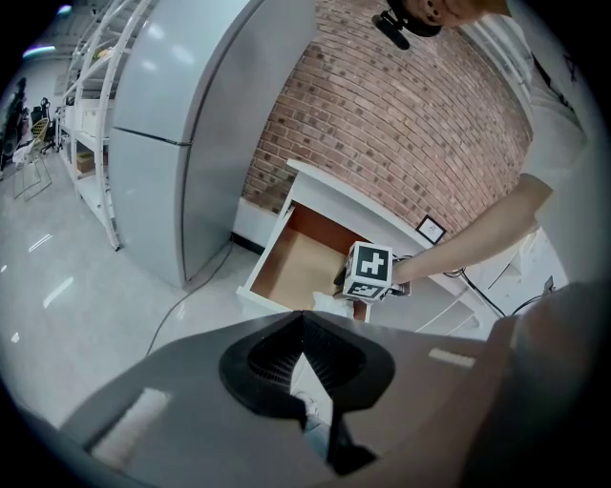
[INFO] tall grey cabinet in view: YES
[INFO] the spot at pixel [362, 250] depth from viewpoint: 0.235 meters
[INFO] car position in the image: can't see any car
